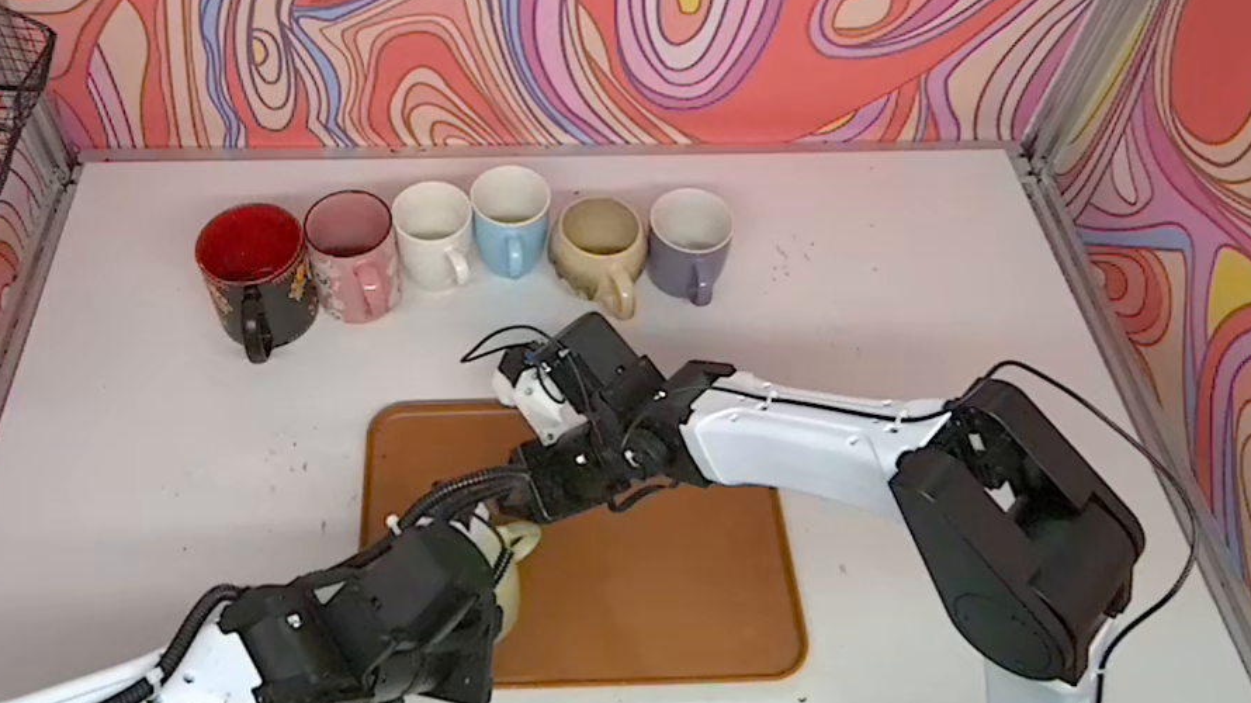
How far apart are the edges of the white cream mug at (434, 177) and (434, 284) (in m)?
0.109
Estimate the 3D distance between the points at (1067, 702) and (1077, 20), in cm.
83.6
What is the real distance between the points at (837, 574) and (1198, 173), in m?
0.530
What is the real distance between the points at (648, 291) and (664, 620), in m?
0.354
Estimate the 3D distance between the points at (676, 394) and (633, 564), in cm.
26.5
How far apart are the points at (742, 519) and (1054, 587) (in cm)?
43.1
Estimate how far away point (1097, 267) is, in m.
1.178
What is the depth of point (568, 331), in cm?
76.2
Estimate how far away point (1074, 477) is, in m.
0.534
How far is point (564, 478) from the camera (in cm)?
82.4
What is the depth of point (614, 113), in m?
1.240
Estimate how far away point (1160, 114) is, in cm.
105.4
